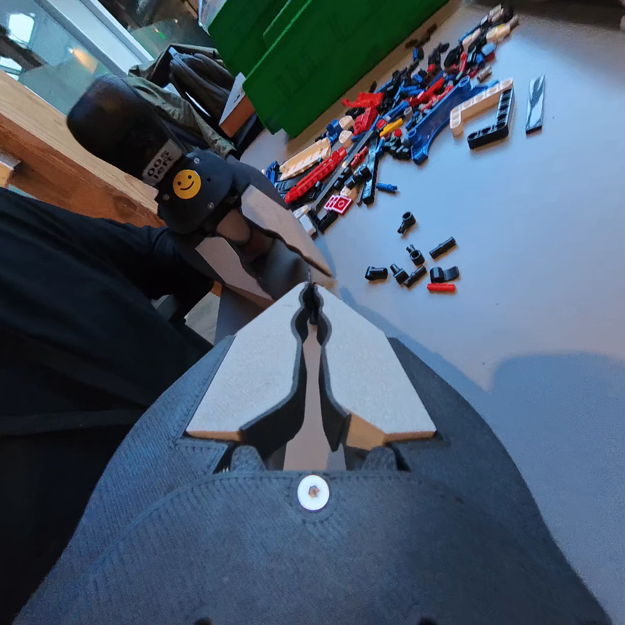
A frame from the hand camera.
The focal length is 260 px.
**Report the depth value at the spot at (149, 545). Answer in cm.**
It's 4.3 centimetres away.

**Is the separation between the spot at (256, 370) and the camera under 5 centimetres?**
No.

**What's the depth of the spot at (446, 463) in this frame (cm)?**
Its depth is about 5.8 centimetres.

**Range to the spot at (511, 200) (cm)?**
Close to 15.3 centimetres.

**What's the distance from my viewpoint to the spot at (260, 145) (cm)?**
Estimated at 55.7 centimetres.

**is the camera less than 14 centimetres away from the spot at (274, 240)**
No.

